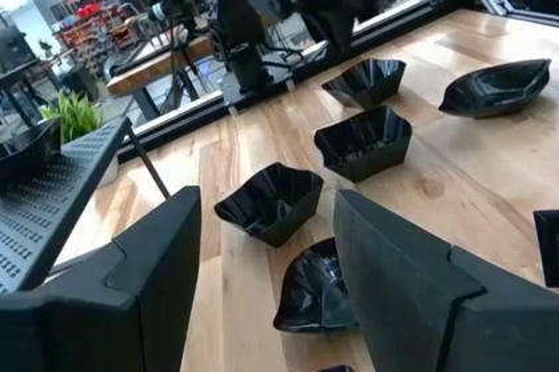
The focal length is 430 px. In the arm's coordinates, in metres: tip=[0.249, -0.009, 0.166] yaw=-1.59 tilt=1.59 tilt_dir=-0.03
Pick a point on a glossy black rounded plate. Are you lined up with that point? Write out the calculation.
Glossy black rounded plate: pixel (498, 90)
Spot straight below the gripper: below the image
Error right in the image ~ 0.204 m
Error up in the image ~ 0.312 m
Image right, in the arm's axes = (cos(yaw), sin(yaw)) = (cos(-1.59), sin(-1.59)) = (-0.019, -1.000)
Image up, in the arm's axes = (-sin(yaw), cos(yaw)) = (1.000, -0.019)
Move = error right * image right + error up * image up = 0.204 * (-0.019, -1.000) + 0.312 * (1.000, -0.019) = (0.308, -0.210) m
New position = tip + move = (0.249, -0.009) + (0.308, -0.210) = (0.557, -0.219) m
Distance to move = sqrt(0.308**2 + (-0.210)**2) = 0.373 m
Lined up (within 0.02 m)? 0.373 >= 0.02, so no
